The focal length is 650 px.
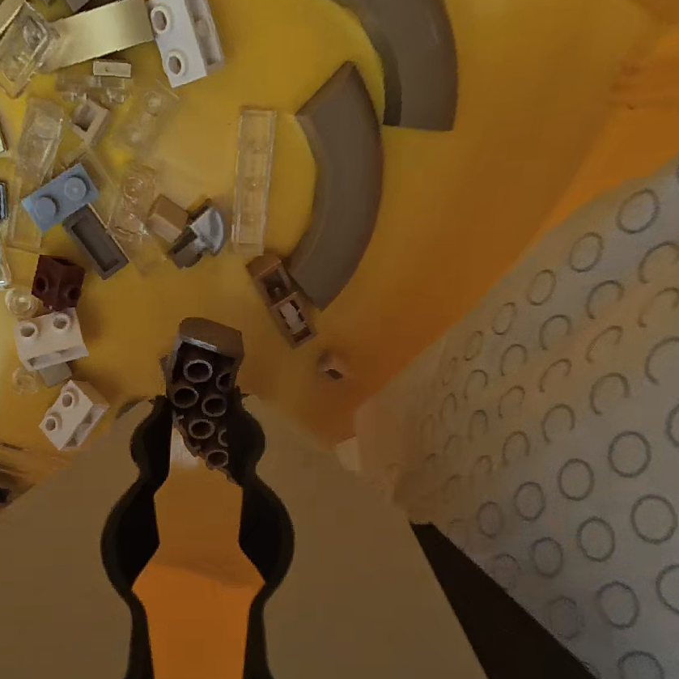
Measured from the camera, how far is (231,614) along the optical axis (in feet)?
0.601

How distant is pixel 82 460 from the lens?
0.103m

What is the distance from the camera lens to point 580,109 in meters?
0.187

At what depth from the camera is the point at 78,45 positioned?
0.449 ft

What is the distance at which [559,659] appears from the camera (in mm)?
77

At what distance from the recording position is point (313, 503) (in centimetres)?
9.9

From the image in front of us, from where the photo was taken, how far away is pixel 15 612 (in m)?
0.070
